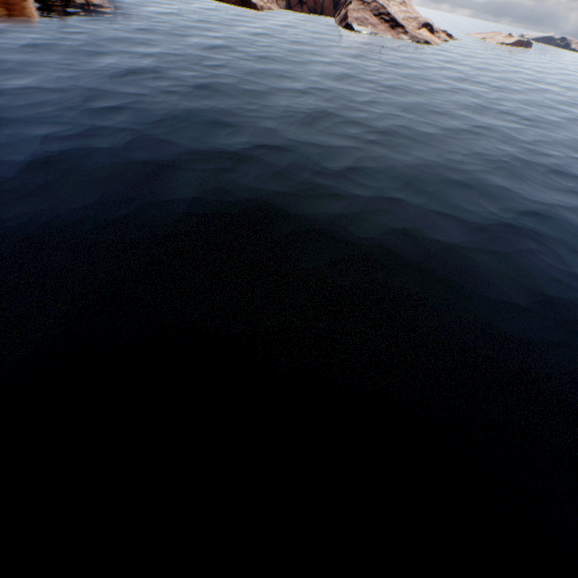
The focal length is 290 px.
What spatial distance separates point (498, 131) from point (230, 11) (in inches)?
3127

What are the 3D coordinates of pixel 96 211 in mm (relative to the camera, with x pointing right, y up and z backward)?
(-9799, 3924, -14688)

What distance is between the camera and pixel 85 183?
16172 mm

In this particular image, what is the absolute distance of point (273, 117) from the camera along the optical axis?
27.2m

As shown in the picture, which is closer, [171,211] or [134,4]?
[171,211]

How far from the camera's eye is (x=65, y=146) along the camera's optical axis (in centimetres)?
1847

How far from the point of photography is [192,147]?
2089cm

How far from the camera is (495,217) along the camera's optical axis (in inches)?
790

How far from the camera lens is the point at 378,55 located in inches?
2379

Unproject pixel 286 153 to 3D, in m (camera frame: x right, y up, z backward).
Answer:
(-0.17, 10.40, -22.27)

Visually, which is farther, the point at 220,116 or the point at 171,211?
the point at 220,116

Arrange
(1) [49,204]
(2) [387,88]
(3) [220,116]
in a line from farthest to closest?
(2) [387,88], (3) [220,116], (1) [49,204]

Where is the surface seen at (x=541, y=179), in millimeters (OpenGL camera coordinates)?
(22805, 9913, -26109)

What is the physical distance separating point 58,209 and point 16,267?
4.11m

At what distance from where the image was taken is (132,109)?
78.6 feet

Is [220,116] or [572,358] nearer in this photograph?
[572,358]

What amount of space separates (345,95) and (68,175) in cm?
3277

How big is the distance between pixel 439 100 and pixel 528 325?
4081cm

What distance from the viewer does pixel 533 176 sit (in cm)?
2627

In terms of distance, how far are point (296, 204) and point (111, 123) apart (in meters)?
16.1

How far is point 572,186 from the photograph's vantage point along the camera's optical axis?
25.9m

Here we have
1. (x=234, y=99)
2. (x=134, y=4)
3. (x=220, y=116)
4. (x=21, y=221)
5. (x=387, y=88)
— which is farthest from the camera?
(x=134, y=4)

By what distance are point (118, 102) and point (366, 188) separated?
22.2m
